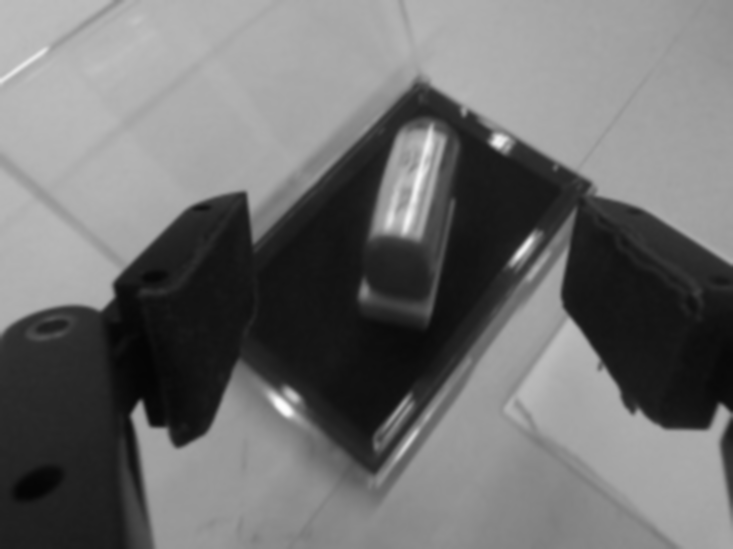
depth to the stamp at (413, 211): 132 millimeters
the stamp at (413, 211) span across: 22 millimeters
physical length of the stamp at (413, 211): 65 millimeters
